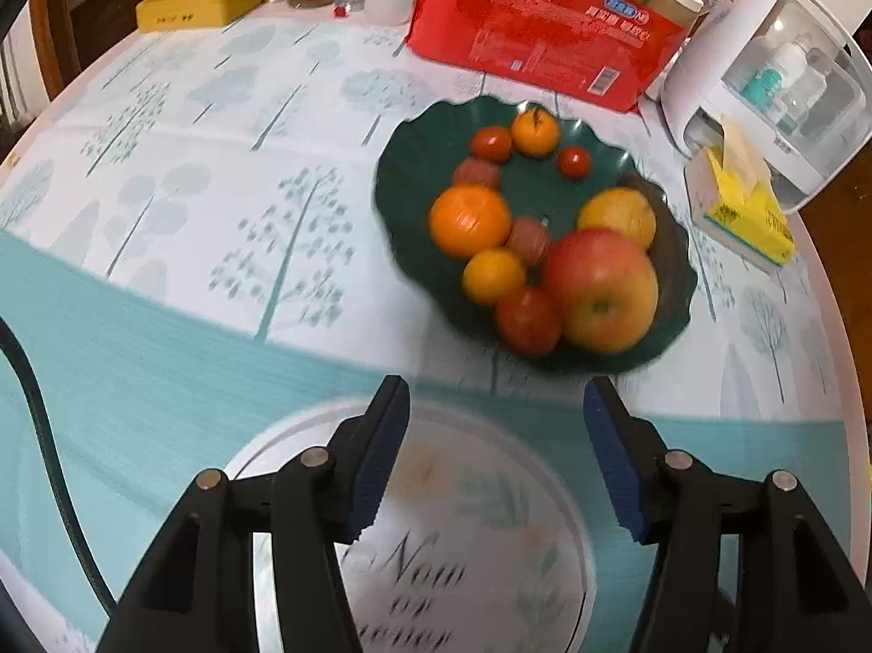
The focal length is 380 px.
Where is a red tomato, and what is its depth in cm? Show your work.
Pixel: (528, 320)
Edges: (511, 293), (547, 353)
Size in pixels = √((547 - 511)² + (353 - 293)²) = 70 px
Physical size ≈ 3.5 cm
Distance = focal length × physical size / size in pixels = 380 × 3.5 / 70 = 19.0 cm
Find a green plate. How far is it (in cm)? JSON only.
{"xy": [401, 179], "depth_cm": 23.1}
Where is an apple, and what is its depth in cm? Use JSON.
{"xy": [601, 292], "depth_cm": 18.9}
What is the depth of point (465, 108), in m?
0.29
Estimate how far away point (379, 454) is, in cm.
8.6
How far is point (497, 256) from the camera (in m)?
0.20
